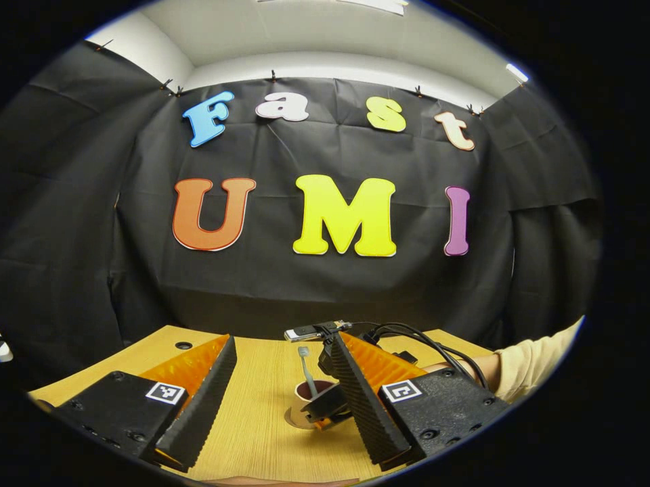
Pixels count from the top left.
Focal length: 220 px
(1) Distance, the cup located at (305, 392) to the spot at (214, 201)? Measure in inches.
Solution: Estimated: 26.2 inches.
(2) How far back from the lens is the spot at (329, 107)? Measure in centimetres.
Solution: Estimated at 75.2 centimetres.
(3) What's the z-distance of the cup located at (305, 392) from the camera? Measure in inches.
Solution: Roughly 10.0 inches from the viewpoint.
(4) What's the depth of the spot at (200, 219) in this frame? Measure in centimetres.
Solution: Around 61.7 centimetres.
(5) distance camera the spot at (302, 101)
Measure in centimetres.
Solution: 74.4 centimetres.
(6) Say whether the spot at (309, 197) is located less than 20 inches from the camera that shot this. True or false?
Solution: False
